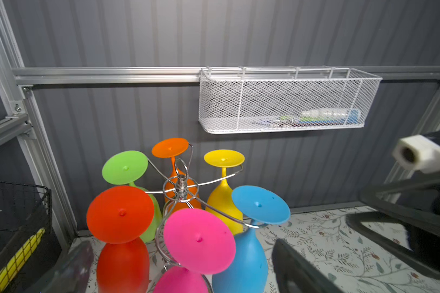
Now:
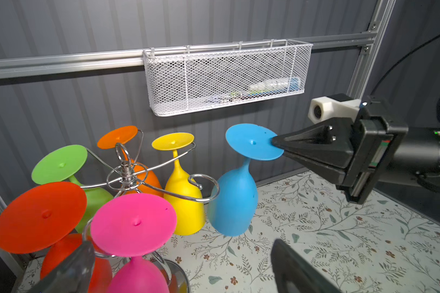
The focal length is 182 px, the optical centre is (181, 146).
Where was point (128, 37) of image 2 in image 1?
[189, 55]
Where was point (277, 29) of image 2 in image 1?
[340, 55]
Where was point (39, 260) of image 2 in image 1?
[82, 239]
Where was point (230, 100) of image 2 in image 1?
[281, 126]
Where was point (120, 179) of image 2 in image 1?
[174, 189]
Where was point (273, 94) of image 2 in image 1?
[327, 125]
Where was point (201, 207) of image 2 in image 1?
[239, 227]
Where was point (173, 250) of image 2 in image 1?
hidden
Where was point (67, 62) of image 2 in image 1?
[133, 74]
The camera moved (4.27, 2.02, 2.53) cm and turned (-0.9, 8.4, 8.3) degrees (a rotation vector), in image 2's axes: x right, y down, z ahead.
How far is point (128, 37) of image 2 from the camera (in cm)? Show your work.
Same point in image 1: (189, 55)
Lens distortion: small, but non-square pixels can throw off triangulation
Depth by eye ≈ 41.3 cm
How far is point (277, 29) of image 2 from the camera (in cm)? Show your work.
Same point in image 1: (340, 55)
Lens distortion: small, but non-square pixels can throw off triangulation
Depth by eye ≈ 51.1 cm
